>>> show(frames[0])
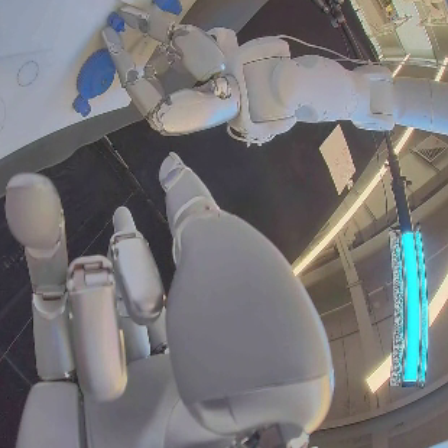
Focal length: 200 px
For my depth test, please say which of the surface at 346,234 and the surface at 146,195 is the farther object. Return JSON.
{"result": "surface at 346,234"}
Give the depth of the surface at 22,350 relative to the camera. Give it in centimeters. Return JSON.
{"result_cm": 34.7}
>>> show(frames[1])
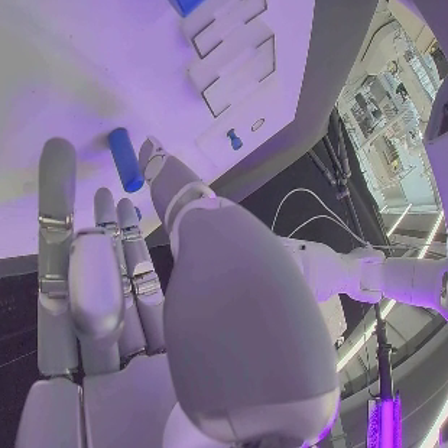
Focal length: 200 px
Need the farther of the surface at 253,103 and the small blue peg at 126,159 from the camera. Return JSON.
{"result": "surface at 253,103"}
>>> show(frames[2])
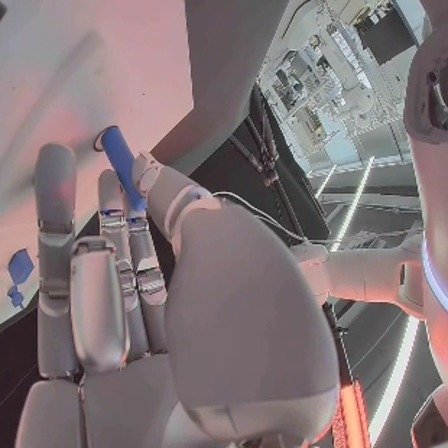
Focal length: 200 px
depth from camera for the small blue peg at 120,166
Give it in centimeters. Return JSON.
{"result_cm": 11.2}
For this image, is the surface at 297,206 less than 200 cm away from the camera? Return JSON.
{"result": true}
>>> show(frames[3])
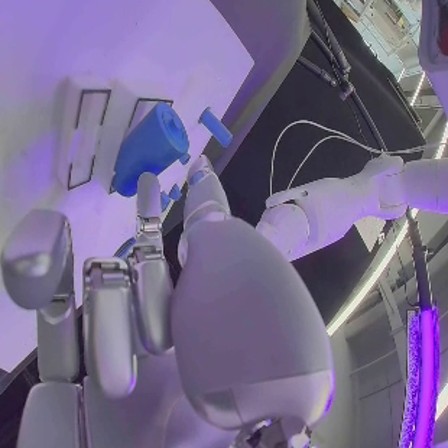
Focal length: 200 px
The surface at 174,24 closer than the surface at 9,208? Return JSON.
{"result": false}
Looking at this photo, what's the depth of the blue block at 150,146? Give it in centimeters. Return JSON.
{"result_cm": 11.0}
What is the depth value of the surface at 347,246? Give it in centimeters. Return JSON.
{"result_cm": 105.5}
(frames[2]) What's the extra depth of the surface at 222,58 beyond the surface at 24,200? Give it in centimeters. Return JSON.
{"result_cm": 9.4}
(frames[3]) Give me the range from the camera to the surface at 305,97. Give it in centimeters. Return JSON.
{"result_cm": 63.0}
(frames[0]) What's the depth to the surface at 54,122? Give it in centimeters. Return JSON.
{"result_cm": 17.7}
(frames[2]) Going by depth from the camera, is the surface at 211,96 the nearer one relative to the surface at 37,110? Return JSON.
{"result": false}
